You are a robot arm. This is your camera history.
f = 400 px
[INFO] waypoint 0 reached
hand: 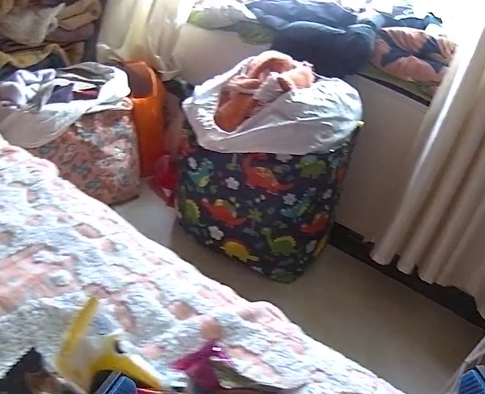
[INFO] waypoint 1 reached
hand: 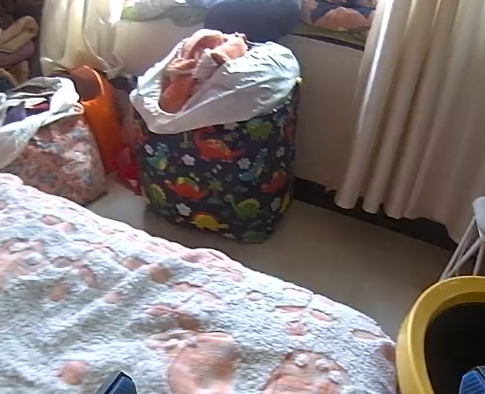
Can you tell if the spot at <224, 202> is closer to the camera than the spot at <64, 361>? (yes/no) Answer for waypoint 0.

No.

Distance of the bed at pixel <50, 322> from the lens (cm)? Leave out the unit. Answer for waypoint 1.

27.4

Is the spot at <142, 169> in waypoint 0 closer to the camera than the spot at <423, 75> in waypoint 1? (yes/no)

No.

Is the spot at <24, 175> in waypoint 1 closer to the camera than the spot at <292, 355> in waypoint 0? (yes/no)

No.

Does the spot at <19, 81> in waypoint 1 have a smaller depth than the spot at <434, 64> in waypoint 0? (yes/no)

No.

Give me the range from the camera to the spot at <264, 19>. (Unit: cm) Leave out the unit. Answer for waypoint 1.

129.6

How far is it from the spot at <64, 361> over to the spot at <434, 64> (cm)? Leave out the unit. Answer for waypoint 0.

134.5

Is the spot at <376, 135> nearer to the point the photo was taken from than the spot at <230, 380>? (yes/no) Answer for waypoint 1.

No.

